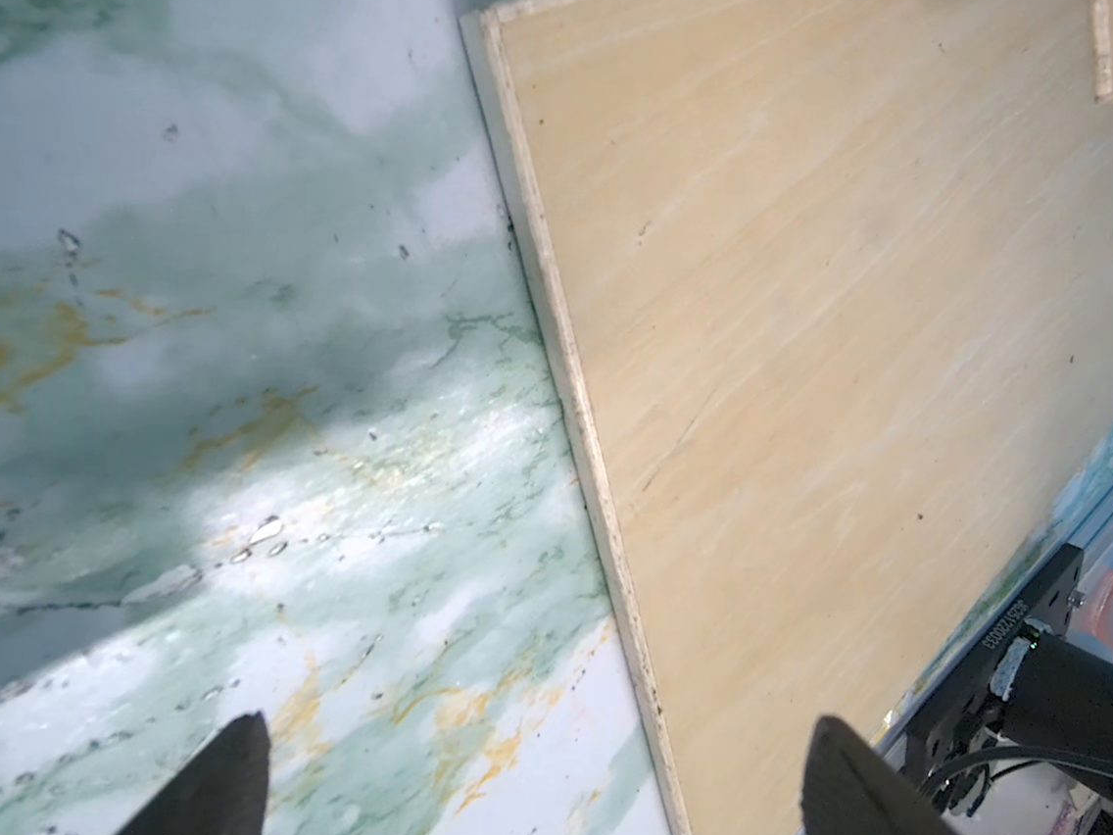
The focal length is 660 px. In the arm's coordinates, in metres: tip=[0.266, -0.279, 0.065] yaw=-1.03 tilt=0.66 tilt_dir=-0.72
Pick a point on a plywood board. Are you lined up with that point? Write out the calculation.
Plywood board: at (854, 238)
Where the gripper would land if lowered straight down: (382, 596)
Gap right in the image ≈ 0.151 m
Gap up in the image ≈ 0.059 m
Image right, in the arm's axes = (cos(yaw), sin(yaw)) = (cos(-1.03), sin(-1.03)) = (0.515, -0.857)
Image up, in the arm's axes = (-sin(yaw), cos(yaw)) = (0.857, 0.515)
Move = gap right * image right + gap up * image up = 0.151 * (0.515, -0.857) + 0.059 * (0.857, 0.515) = (0.128, -0.099) m
New position = tip + move = (0.266, -0.279) + (0.128, -0.099) = (0.394, -0.378) m
Length of the move = sqrt(0.128^2 + (-0.099)^2) = 0.162 m
Lined up (within 0.02 m)? 0.162 >= 0.02, so no
